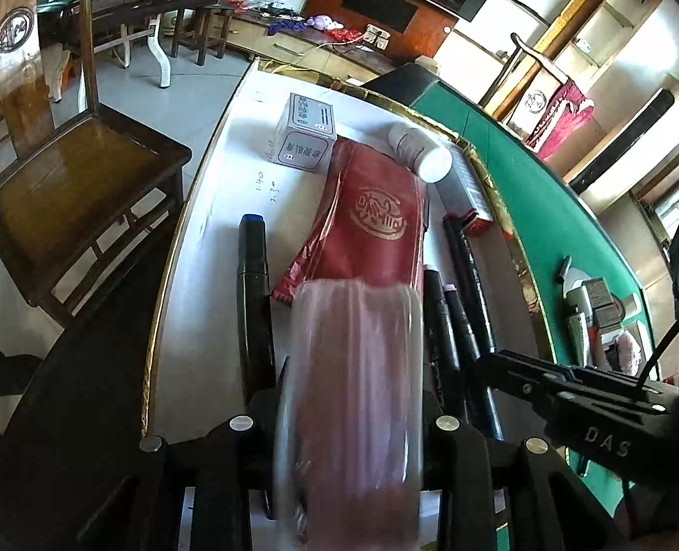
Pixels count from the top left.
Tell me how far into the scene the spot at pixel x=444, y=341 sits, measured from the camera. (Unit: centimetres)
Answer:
~16.6 centimetres
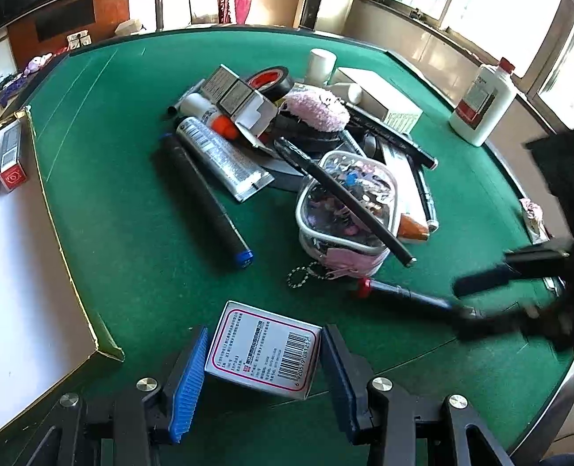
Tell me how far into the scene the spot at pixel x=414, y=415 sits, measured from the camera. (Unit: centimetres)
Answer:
~6.2 centimetres
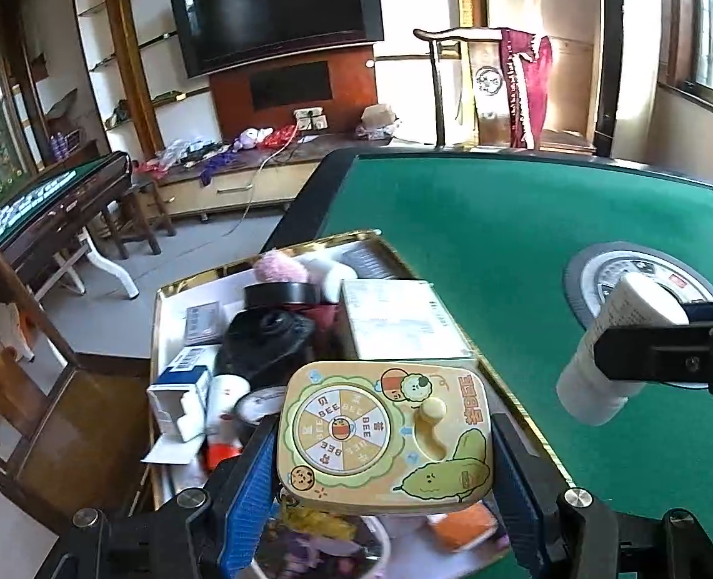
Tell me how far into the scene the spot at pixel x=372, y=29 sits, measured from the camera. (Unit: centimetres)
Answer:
~171.4 centimetres
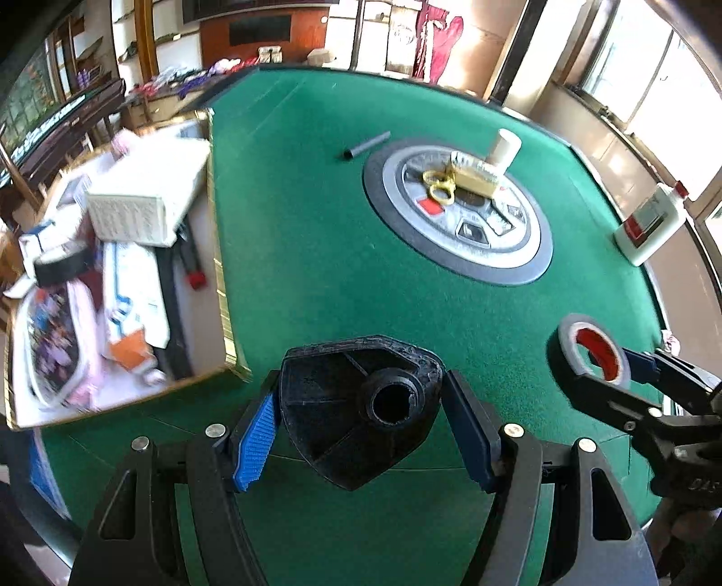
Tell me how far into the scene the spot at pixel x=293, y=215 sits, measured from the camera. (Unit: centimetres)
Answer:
~22.3 centimetres
